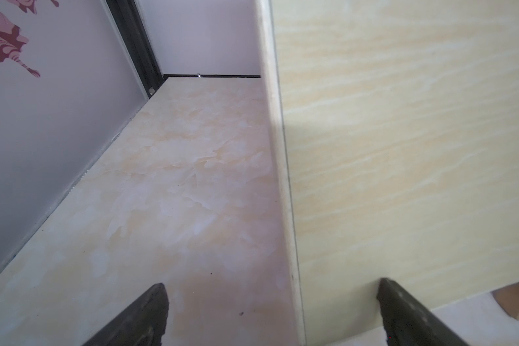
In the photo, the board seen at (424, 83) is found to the right of the gripper.
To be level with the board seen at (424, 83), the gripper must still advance 0.9 centimeters.
